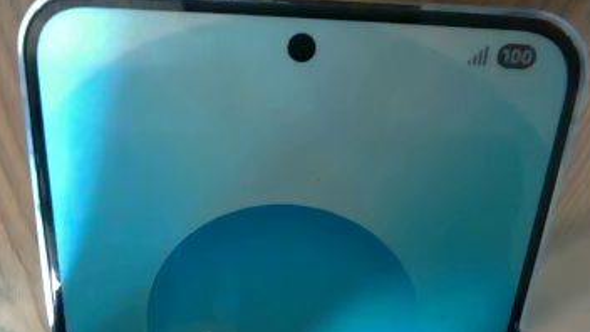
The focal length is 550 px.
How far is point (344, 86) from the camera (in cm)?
7.0
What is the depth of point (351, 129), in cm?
7.2
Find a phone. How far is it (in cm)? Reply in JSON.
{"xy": [297, 150], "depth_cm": 7.3}
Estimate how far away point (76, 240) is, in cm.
7.9
